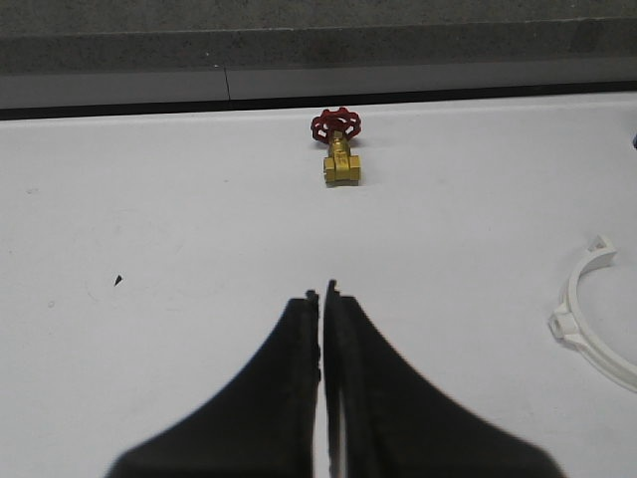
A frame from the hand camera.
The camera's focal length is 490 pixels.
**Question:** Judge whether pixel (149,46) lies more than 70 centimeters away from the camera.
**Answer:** No.

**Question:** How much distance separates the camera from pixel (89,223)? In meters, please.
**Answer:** The camera is 0.444 meters from pixel (89,223).

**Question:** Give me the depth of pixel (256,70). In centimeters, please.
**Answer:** About 52.5 centimeters from the camera.

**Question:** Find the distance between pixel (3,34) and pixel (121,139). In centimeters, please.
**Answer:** It comes to 14.2 centimeters.

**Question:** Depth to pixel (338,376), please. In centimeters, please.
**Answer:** Roughly 9.1 centimeters from the viewpoint.

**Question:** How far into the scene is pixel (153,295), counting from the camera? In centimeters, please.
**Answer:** That's 39.3 centimeters.

